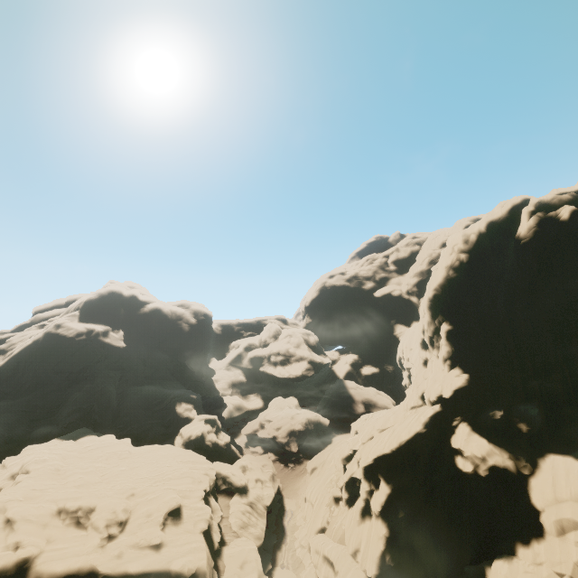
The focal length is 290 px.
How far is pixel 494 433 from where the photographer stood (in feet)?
91.2

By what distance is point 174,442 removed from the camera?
50.6m

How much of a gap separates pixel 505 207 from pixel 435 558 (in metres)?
34.7

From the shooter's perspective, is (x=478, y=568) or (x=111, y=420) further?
(x=111, y=420)

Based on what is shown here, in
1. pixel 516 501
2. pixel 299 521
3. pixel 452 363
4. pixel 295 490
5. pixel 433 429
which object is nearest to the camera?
pixel 516 501

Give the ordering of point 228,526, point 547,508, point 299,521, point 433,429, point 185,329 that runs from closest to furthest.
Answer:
1. point 547,508
2. point 433,429
3. point 228,526
4. point 299,521
5. point 185,329

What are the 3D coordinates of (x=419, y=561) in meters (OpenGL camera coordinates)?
(11.63, -24.26, -25.75)

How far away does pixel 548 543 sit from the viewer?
21.2 metres

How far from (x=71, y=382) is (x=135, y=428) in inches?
574

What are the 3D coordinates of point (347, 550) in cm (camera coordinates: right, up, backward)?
(643, -2887, -3191)

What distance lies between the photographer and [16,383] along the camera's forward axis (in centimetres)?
5075

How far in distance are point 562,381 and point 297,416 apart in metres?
50.0

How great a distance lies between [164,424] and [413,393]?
4455 centimetres

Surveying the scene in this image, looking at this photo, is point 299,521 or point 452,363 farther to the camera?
point 299,521

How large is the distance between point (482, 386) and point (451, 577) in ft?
55.1

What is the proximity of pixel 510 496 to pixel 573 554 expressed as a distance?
4.97m

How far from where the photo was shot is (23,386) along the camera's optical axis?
167ft

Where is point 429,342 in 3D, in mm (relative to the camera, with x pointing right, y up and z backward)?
(18739, -7170, -38562)

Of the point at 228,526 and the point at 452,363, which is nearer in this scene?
the point at 452,363

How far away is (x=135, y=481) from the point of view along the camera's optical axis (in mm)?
33719

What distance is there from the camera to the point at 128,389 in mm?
58406

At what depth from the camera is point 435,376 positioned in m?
35.1

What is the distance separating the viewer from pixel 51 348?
5394 centimetres
